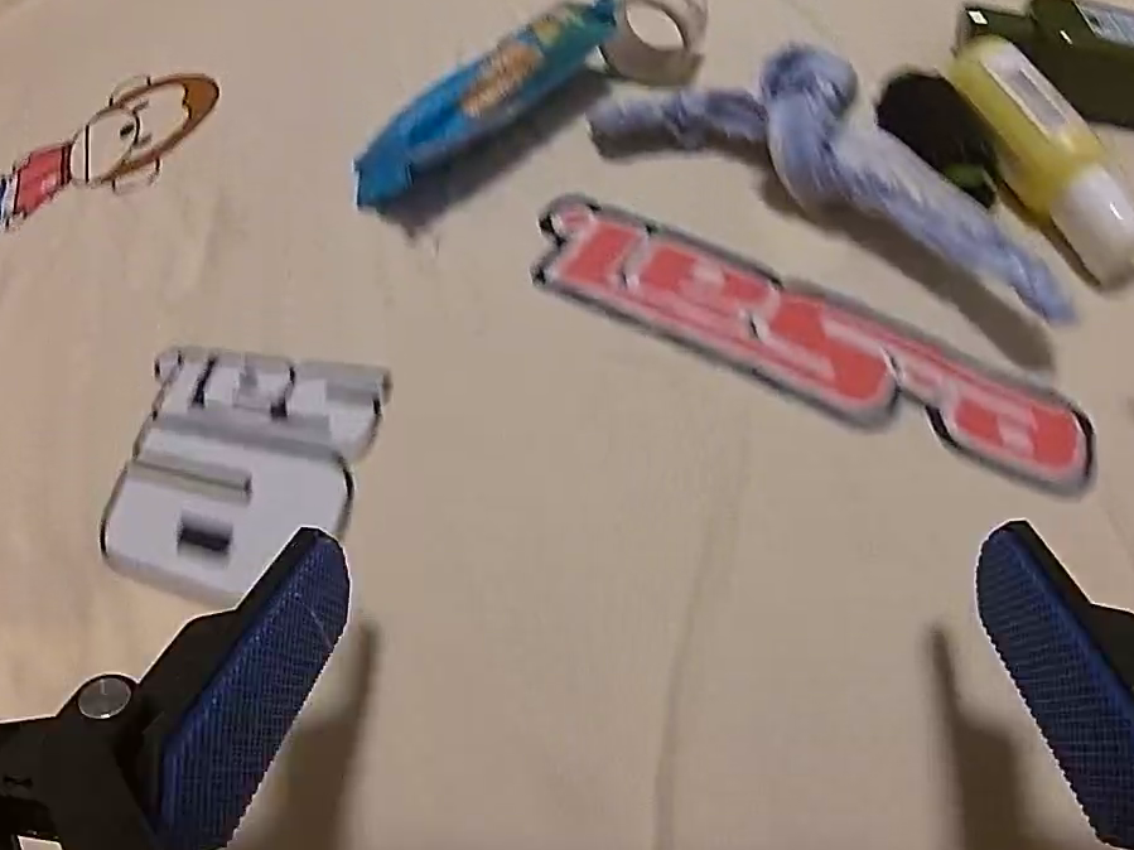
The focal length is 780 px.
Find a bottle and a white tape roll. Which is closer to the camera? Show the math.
Bottle: at (1055, 160), depth ≈ 19.7 cm
White tape roll: at (662, 11), depth ≈ 23.9 cm
Comparison: 19.7 < 23.9
Answer: bottle
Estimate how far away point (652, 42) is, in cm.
23.9
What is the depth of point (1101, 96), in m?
0.24
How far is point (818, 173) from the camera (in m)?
0.20
